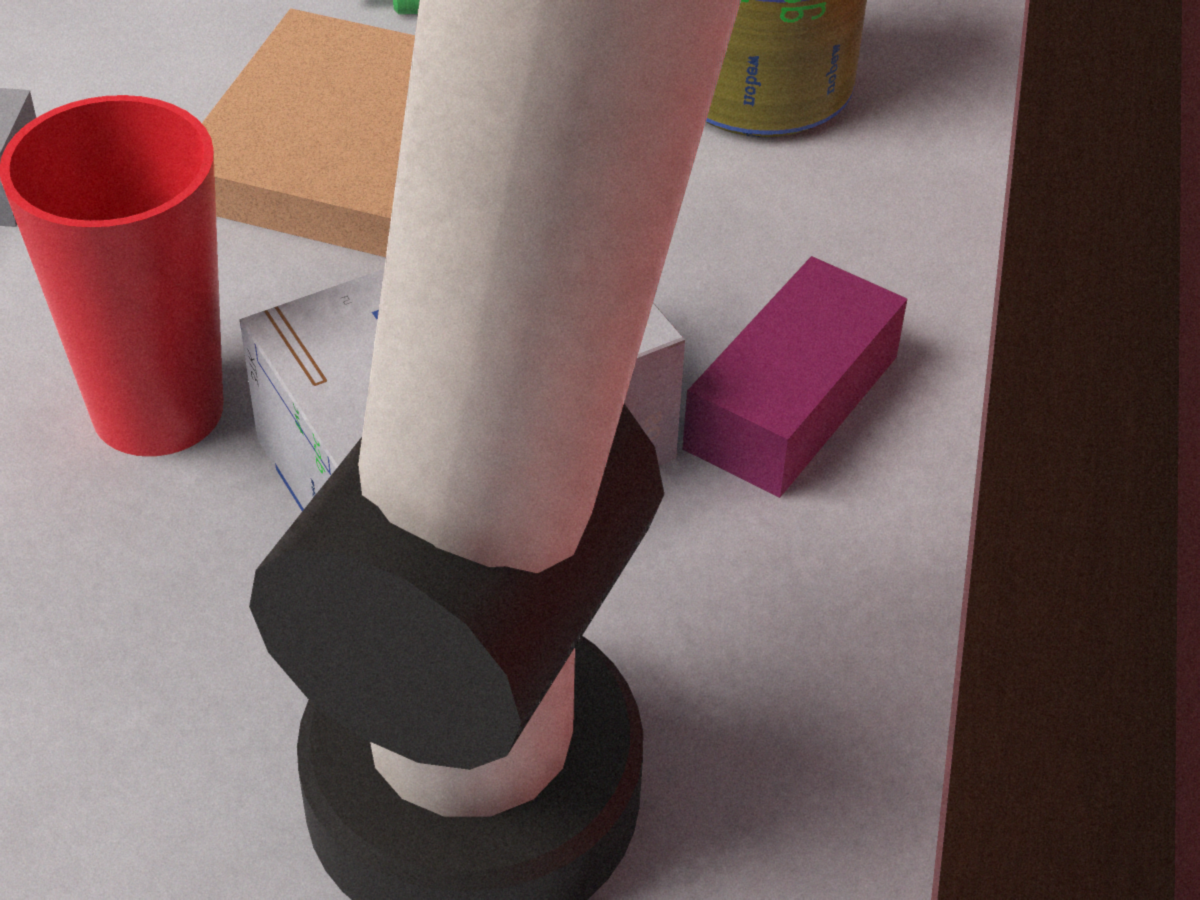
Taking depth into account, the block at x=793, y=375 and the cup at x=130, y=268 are 225 millimetres apart.
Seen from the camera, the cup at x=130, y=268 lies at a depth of 607 millimetres.
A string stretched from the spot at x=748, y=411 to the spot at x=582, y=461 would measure 226 millimetres.
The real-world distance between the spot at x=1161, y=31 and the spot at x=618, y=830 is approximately 1751 millimetres.
